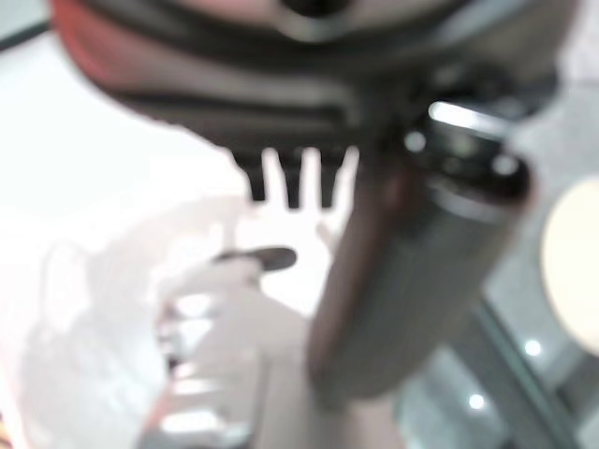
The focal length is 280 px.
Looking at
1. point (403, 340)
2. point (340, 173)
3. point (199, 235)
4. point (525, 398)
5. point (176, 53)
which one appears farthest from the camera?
point (199, 235)

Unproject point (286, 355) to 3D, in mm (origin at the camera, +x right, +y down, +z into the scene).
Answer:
(-12, 53, 125)

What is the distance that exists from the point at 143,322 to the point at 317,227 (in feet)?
1.187

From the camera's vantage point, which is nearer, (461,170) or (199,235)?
(461,170)

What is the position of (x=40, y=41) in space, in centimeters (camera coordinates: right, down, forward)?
(-49.5, -35.3, 50.2)

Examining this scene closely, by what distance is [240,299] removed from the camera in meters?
0.189

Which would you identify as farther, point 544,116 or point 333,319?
point 544,116

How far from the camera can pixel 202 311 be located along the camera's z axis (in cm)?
21.1

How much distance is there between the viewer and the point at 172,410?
86 millimetres

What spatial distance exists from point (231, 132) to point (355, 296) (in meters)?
0.047

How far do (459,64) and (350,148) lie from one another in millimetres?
24

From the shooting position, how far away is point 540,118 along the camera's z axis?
307mm

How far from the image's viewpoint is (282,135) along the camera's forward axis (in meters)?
0.062

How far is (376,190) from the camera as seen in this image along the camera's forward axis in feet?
0.196

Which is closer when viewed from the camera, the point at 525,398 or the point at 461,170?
the point at 461,170

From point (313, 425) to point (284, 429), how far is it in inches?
0.40

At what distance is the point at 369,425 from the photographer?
11.3 cm

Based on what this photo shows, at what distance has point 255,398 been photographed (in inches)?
4.37

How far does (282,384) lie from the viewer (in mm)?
116

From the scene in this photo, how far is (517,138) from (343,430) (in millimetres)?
326

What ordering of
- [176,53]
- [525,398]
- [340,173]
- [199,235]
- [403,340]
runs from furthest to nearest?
[199,235]
[525,398]
[340,173]
[403,340]
[176,53]

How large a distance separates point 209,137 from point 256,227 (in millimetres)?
501

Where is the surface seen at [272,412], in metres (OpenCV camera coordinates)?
(-0.015, 0.067, 0.109)
